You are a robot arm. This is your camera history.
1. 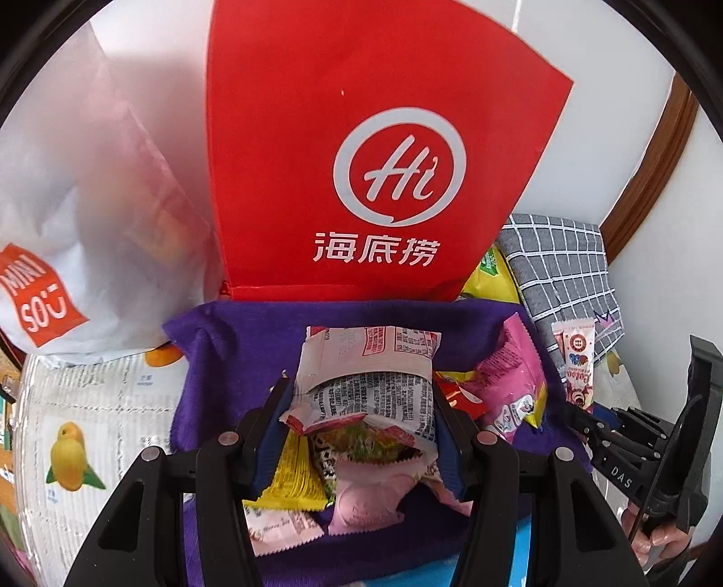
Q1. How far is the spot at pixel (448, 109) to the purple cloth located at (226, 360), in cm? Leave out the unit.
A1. 22.7

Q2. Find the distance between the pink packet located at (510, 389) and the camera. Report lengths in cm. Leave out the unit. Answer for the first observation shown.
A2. 18.4

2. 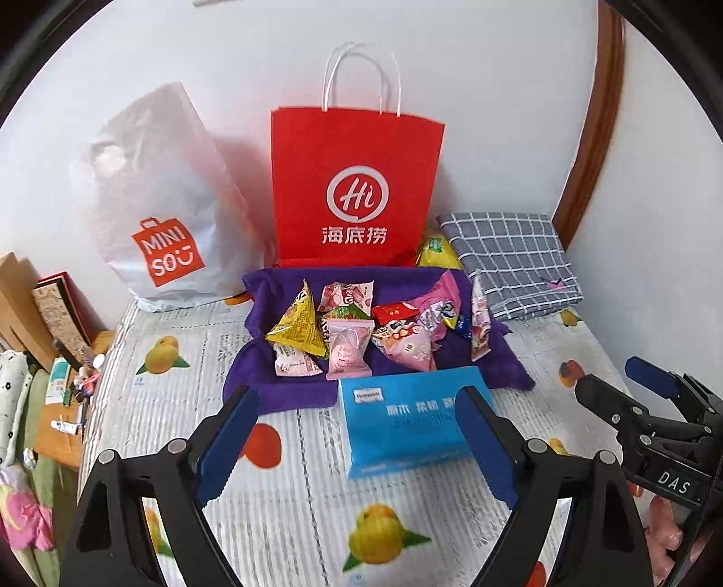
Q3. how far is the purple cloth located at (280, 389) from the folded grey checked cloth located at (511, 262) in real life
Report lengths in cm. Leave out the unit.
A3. 47.1

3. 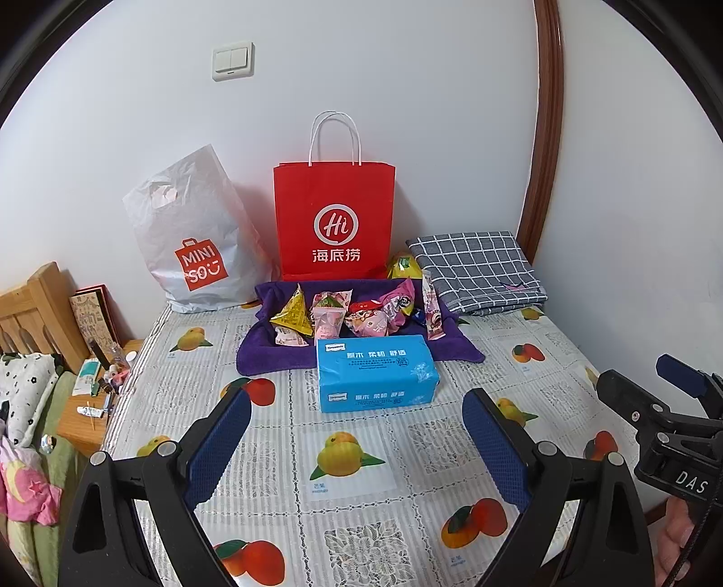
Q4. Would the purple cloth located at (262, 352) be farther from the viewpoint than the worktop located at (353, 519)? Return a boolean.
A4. true

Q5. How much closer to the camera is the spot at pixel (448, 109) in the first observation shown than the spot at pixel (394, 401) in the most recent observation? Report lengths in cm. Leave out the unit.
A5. 23.5

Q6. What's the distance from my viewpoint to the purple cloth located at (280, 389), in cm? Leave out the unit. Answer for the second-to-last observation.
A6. 27.0

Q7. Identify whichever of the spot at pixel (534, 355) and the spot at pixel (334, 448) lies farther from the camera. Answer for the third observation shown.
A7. spot at pixel (534, 355)

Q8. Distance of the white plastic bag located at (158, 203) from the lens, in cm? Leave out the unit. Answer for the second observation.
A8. 24.6

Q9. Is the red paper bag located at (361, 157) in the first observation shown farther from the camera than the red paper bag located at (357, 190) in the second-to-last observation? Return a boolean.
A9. false

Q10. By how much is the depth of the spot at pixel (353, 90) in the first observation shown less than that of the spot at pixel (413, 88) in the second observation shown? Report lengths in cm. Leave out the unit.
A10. 22.7

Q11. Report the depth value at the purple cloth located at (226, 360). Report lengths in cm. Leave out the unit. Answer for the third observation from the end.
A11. 19.7

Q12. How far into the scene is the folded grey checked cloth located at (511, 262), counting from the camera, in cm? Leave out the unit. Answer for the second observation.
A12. 47.9

